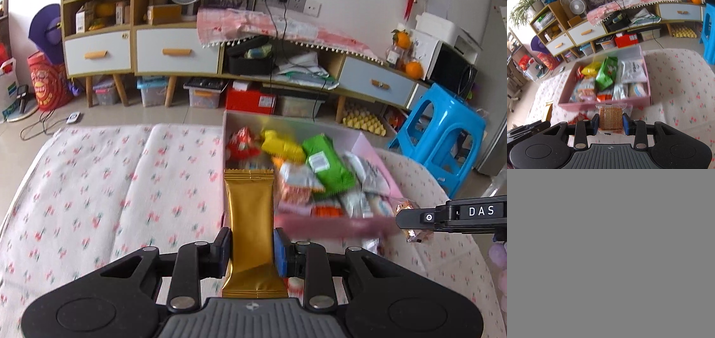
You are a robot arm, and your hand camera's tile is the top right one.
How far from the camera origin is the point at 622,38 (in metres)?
0.962

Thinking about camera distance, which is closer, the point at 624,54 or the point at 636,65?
the point at 636,65

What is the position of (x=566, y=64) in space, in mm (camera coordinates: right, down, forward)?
(-591, -271, 1289)

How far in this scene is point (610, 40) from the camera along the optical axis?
3.190ft

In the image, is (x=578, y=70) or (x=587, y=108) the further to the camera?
(x=578, y=70)

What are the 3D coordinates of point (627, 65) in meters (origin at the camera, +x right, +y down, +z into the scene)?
(0.043, -0.049, 0.267)

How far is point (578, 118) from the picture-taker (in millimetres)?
241

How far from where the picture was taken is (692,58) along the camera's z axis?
25.4cm

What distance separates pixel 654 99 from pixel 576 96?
0.216 meters

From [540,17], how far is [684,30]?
157.5 centimetres

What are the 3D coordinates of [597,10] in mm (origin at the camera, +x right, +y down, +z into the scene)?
(-124, -710, 796)

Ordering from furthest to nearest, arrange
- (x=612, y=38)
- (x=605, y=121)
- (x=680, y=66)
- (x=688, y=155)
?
(x=612, y=38) → (x=680, y=66) → (x=605, y=121) → (x=688, y=155)

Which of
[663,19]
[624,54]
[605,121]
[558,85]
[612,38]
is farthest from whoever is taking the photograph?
[612,38]

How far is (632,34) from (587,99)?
87.5cm

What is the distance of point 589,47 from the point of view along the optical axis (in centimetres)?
113.3

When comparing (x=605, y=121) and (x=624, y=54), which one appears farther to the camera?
(x=624, y=54)

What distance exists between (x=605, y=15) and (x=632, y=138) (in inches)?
37.40

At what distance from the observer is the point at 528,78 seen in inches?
62.46

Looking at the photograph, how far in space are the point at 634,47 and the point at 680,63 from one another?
0.162m

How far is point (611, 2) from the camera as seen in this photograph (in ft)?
2.535

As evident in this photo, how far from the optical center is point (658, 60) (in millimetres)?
304

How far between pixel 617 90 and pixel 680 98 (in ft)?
0.522

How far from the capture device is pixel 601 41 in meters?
1.024
